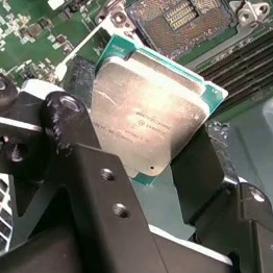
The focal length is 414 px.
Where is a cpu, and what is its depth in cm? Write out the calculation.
Position in the image: (147, 114)
Edges: (93, 86), (189, 139)
Size in the image = √((189 - 93)² + (139 - 86)²) = 110 px
Physical size ≈ 3.9 cm
Distance from the camera = focal length × physical size / size in the image = 414 × 3.9 / 110 = 14.7 cm
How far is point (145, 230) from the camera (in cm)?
7.9
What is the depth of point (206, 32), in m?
0.28
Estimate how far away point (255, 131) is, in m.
0.29
